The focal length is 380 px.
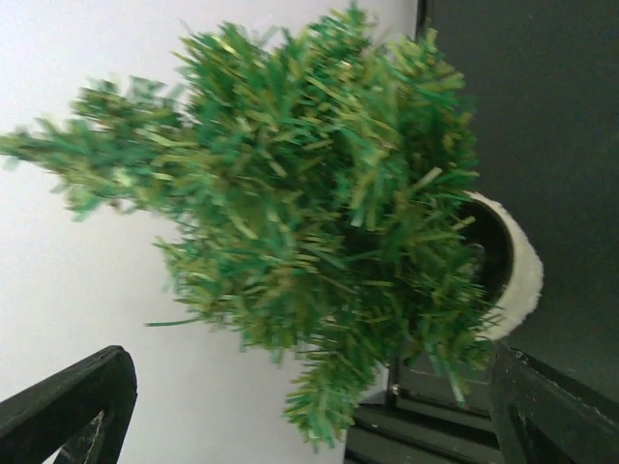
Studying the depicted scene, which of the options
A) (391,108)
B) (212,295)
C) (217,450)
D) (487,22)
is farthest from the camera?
(487,22)

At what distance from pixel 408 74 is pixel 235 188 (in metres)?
0.077

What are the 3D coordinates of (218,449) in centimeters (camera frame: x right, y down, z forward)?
(-7.0, 16.3, 28.6)

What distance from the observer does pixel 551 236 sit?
0.940 feet

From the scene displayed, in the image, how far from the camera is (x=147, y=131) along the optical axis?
5.19 inches

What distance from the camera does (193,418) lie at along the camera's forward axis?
276 millimetres

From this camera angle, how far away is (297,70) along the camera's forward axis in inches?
6.14

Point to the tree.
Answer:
[309,183]

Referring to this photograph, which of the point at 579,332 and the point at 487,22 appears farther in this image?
the point at 487,22

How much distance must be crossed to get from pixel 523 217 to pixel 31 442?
33.2 cm

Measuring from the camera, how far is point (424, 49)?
0.140 metres

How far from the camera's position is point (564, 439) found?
0.214ft

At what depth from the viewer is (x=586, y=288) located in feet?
0.855

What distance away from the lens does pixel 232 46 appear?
0.542ft

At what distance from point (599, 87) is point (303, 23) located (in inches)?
10.77

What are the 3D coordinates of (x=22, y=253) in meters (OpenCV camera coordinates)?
(-0.169, 0.011, 0.221)

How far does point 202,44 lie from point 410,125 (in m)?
0.097

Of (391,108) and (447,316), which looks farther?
(447,316)
